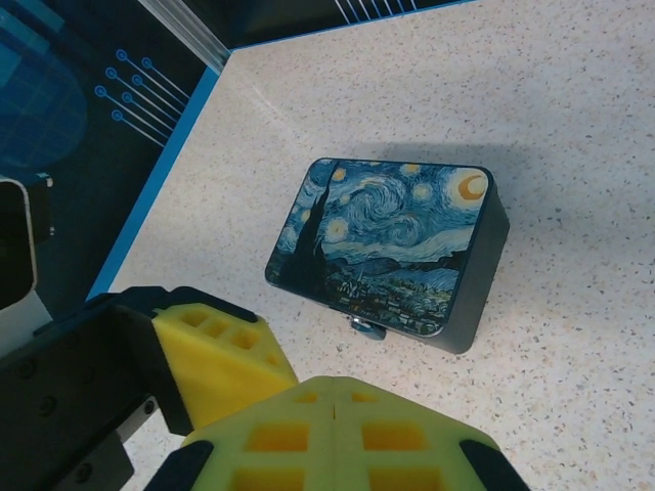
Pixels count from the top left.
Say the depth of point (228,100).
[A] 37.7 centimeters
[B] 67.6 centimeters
B
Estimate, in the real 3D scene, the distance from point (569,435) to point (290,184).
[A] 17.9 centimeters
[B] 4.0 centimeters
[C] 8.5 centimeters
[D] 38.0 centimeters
D
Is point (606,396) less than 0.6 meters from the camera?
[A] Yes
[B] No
A
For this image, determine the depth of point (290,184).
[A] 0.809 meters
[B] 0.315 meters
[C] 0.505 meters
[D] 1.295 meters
C
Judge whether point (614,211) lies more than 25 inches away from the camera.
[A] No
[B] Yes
A
